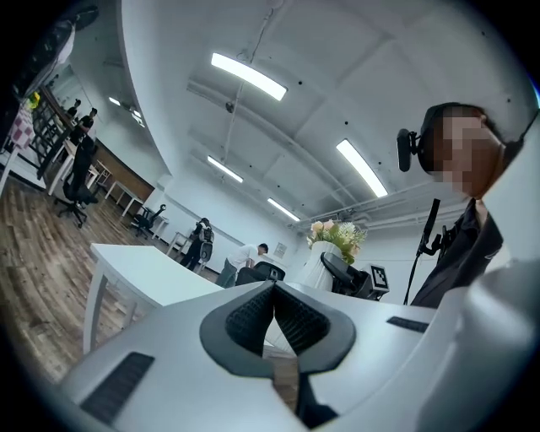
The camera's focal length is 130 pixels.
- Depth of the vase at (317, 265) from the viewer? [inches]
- The camera is 10.1 inches from the vase at (317, 265).
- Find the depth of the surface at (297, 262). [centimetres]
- 493.9 centimetres or so.
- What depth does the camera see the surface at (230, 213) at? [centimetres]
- Close to 476.4 centimetres.
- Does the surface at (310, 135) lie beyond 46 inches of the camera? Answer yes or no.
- yes
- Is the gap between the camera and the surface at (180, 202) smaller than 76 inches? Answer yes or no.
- no
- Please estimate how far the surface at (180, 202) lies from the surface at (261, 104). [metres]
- That's roughly 4.090 metres.
